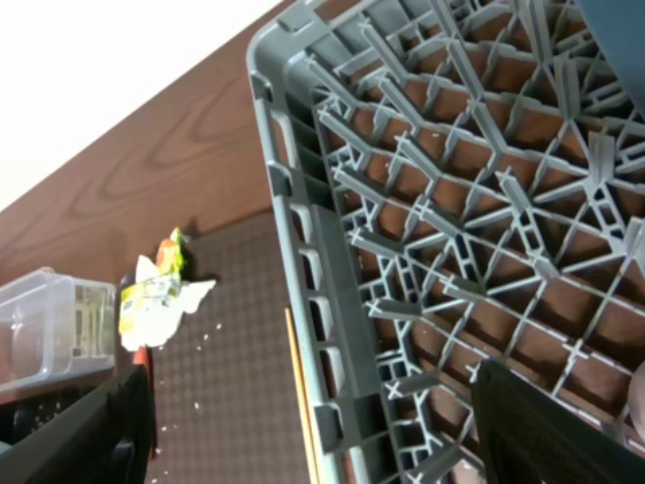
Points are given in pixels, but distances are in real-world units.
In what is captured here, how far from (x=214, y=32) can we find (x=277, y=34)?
0.207 meters

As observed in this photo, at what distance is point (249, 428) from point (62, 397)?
34.8 cm

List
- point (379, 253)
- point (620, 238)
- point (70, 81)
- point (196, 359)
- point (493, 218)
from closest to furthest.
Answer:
point (620, 238)
point (493, 218)
point (379, 253)
point (196, 359)
point (70, 81)

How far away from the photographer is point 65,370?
0.506 meters

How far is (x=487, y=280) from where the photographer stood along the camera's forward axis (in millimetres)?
333

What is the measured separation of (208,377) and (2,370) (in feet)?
1.546

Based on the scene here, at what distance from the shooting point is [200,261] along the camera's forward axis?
1.689 ft

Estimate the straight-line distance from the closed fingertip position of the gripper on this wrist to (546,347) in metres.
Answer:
0.270

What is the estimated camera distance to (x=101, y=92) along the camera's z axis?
61.2 centimetres

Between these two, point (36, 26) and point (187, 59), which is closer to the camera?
point (36, 26)

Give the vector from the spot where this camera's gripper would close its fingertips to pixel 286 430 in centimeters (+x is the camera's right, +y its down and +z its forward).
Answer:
(-3.3, 14.5, 31.8)

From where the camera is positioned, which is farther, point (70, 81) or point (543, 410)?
point (70, 81)

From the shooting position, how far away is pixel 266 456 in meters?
0.420

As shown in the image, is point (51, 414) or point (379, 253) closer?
point (379, 253)

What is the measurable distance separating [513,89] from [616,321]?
0.189m

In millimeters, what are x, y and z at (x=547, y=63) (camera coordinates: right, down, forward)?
(171, -135, 329)

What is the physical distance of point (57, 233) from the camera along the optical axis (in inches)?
28.16

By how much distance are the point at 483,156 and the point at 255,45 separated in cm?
22.2

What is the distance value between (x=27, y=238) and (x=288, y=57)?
630mm

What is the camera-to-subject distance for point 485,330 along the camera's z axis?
332 millimetres

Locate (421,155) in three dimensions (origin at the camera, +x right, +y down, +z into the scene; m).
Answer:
(0.082, -0.072, 0.364)

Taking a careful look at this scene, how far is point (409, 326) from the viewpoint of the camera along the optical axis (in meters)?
0.359

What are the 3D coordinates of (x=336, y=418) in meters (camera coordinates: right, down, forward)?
(0.010, 0.123, 0.304)

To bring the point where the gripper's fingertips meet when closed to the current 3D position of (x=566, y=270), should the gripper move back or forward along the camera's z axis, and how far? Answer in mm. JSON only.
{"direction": "forward", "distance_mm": 209}

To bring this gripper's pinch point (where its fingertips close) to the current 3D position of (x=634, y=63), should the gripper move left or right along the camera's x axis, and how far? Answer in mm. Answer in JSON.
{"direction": "right", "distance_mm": 102}

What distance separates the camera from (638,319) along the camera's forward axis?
282mm

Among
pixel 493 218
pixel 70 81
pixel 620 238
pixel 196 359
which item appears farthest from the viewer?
pixel 70 81
